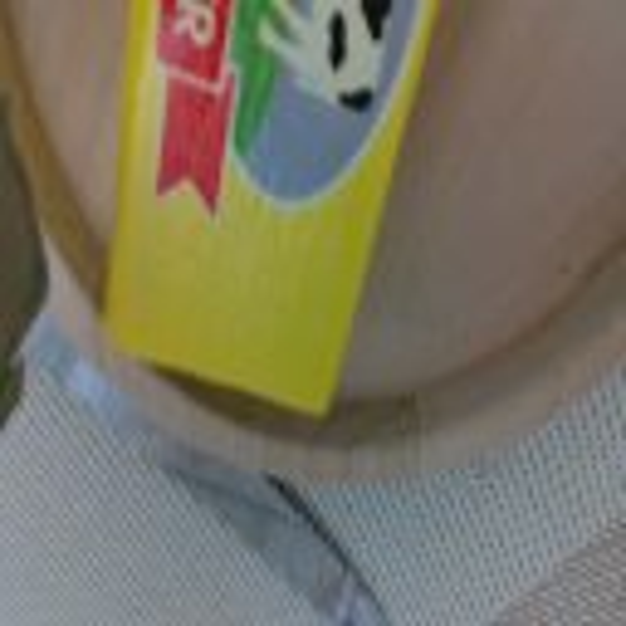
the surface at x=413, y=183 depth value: 100 mm
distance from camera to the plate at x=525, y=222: 103 mm
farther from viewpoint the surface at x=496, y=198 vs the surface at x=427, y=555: the surface at x=427, y=555
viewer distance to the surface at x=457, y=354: 110 mm
